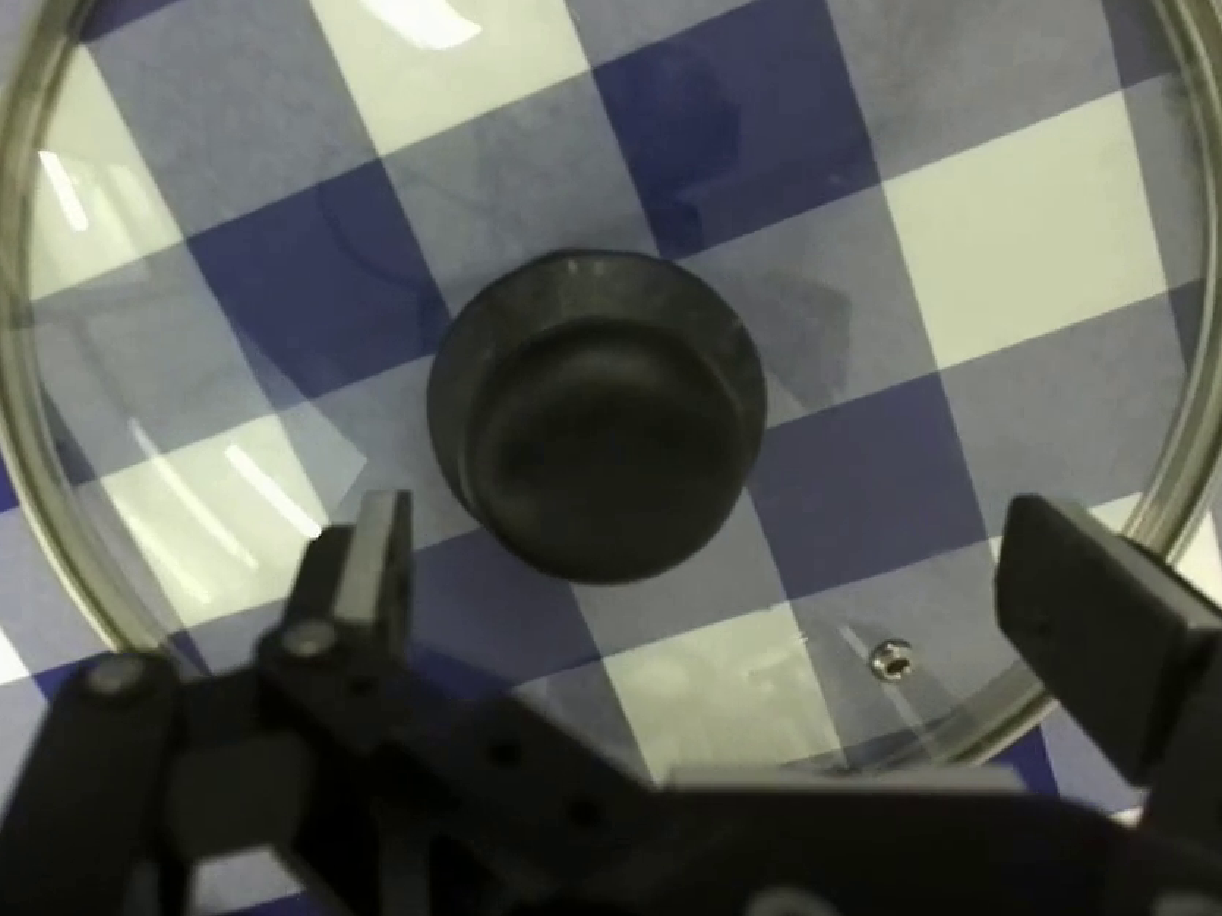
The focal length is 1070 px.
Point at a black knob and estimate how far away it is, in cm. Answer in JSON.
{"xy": [597, 375], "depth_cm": 16.0}
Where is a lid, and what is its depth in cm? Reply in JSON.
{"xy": [663, 214], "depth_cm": 20.4}
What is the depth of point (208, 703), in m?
0.112
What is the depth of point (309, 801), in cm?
11.5
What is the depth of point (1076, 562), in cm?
14.1
